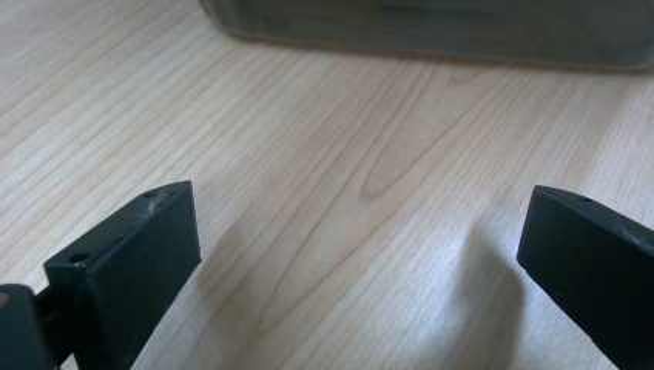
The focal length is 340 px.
The Euclidean distance from the surface at (161, 347) to the surface at (289, 336) measures 35 mm.
The distance between the camera and the surface at (563, 292) comes out to 75 mm.
The estimated depth of the surface at (474, 285) from the camera is 98 mm.
From the lens, the surface at (110, 130) is about 120 mm away.
